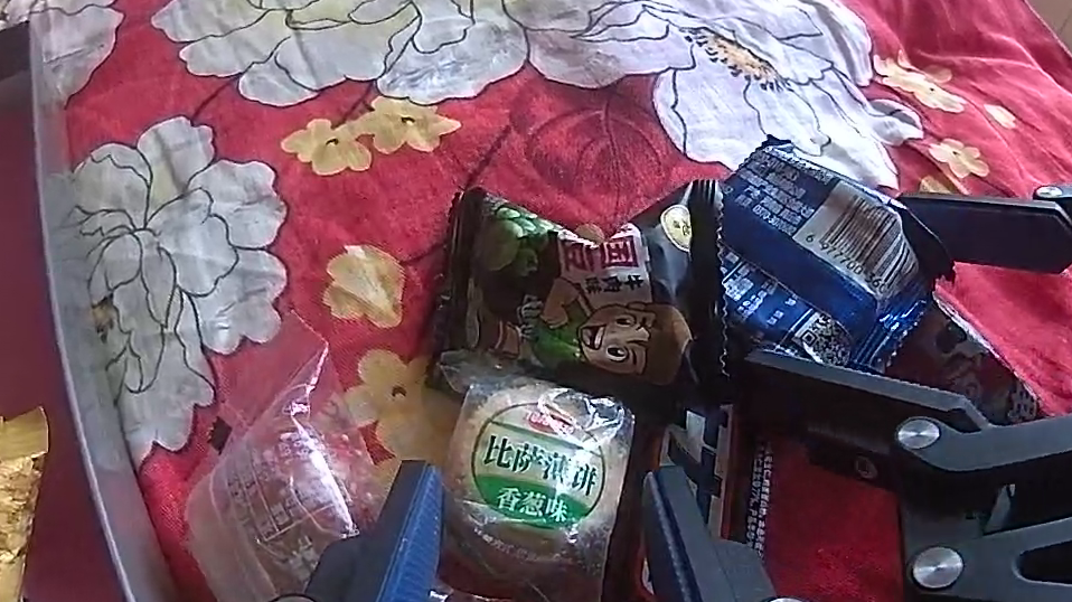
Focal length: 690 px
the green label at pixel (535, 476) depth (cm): 12
